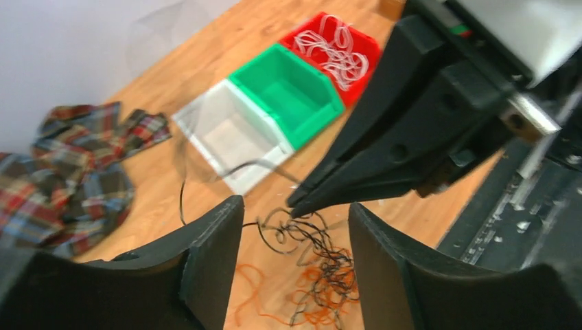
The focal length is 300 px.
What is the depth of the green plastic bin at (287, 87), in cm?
56.6
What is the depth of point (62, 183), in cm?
52.6
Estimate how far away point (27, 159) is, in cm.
55.9
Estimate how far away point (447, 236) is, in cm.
43.9
